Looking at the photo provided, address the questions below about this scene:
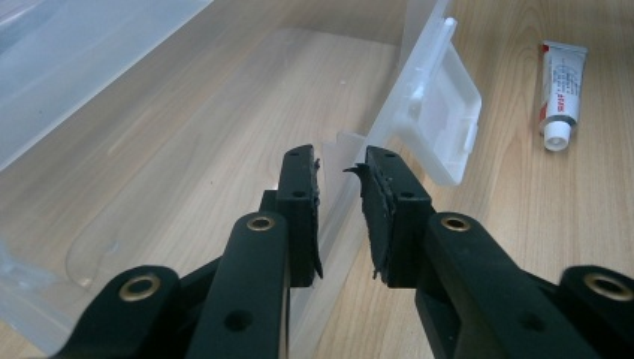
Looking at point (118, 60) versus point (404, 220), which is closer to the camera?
point (404, 220)

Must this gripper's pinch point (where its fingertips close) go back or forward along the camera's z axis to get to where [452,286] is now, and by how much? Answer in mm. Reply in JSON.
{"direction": "back", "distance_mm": 48}

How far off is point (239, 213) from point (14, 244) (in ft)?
0.518

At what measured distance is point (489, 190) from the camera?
21.4cm

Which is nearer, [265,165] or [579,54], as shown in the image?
[265,165]

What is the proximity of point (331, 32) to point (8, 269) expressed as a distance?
0.329 metres

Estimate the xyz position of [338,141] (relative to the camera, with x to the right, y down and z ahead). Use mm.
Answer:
(16, -29, 244)

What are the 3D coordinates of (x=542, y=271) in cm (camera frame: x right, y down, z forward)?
(12.7, 5.2, 18.1)

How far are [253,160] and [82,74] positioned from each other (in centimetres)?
21.4

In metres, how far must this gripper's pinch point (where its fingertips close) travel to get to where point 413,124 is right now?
0.042

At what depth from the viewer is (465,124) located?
0.179m

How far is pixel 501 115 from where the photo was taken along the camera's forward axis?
0.251 meters

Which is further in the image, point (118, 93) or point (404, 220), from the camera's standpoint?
point (118, 93)

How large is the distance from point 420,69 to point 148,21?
13.47 inches

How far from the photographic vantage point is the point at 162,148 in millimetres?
259

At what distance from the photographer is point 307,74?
0.984ft

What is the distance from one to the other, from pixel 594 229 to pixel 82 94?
1.387 feet

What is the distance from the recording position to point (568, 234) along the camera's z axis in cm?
19.2

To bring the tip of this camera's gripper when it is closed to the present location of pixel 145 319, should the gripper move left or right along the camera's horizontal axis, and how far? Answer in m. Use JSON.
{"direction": "left", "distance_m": 0.038}

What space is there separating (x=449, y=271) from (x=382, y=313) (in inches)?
4.90

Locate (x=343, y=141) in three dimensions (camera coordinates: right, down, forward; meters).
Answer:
(0.020, -0.029, 0.246)

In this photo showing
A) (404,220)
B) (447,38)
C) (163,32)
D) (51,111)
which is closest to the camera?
(404,220)

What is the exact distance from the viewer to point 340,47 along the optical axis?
321 mm

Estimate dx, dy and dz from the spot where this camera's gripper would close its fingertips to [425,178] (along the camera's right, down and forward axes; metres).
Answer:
(0.065, -0.003, 0.112)

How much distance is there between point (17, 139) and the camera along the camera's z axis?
0.923ft

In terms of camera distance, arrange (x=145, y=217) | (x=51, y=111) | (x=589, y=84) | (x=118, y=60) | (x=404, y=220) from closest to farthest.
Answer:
(x=404, y=220) < (x=145, y=217) < (x=589, y=84) < (x=51, y=111) < (x=118, y=60)

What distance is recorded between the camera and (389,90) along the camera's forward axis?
11.00 inches
